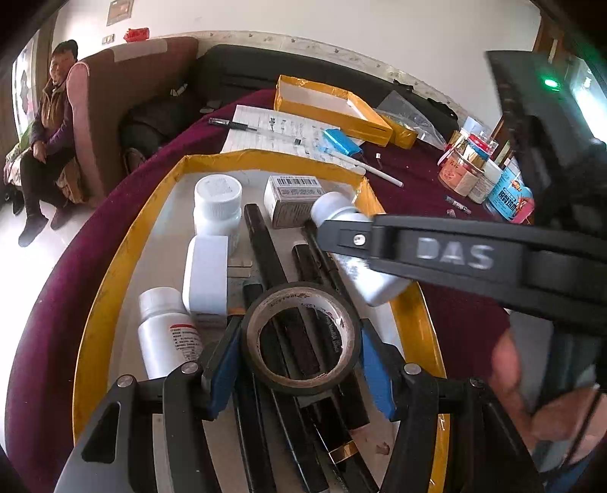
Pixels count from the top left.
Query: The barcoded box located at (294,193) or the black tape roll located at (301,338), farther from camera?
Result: The barcoded box.
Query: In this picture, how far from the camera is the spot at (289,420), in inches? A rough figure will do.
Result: 4 inches.
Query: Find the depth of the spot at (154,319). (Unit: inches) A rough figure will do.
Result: 4 inches.
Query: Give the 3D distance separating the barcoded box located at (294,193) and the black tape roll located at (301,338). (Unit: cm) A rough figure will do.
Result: 11 centimeters.
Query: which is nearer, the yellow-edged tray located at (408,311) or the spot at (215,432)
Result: The spot at (215,432).
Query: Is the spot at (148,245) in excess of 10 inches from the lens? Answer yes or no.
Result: No.
